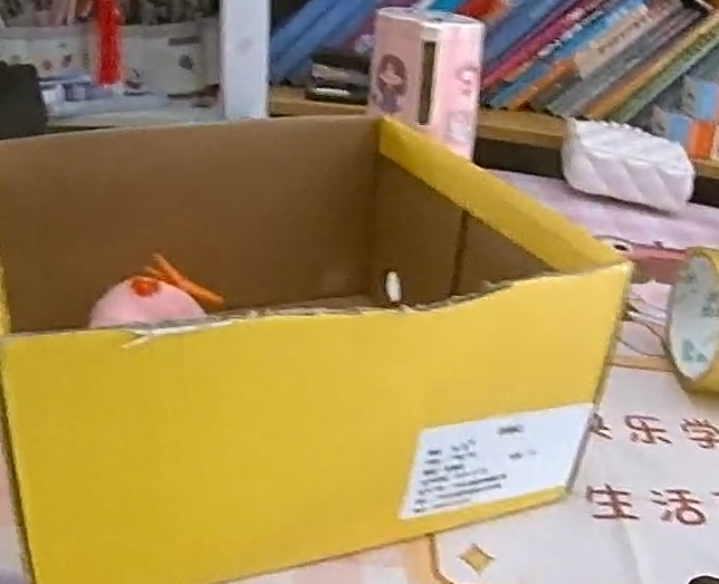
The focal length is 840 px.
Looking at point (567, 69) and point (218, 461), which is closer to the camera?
point (218, 461)

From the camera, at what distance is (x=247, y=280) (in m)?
0.481

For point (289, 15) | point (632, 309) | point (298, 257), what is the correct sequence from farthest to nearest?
point (289, 15), point (632, 309), point (298, 257)

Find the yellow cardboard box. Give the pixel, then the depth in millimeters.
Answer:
[283,444], 273 millimeters

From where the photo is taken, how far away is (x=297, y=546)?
0.981ft

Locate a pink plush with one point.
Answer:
(143, 302)

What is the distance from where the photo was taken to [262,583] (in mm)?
297

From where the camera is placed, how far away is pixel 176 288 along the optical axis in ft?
1.328

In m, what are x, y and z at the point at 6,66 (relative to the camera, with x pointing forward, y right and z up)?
(0.788, -0.354, 0.244)

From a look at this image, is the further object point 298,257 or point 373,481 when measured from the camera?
point 298,257

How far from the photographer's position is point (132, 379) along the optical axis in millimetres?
236

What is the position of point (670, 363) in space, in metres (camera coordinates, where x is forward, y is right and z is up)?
(0.495, 0.196, -0.039)

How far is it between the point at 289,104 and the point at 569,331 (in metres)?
0.562

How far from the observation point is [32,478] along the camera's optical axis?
0.237 meters

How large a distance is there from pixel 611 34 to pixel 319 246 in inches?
20.49

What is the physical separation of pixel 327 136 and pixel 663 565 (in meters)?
0.284

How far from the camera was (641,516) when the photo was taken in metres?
0.360

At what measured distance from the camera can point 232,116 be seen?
80.0cm

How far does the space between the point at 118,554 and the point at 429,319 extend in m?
0.132
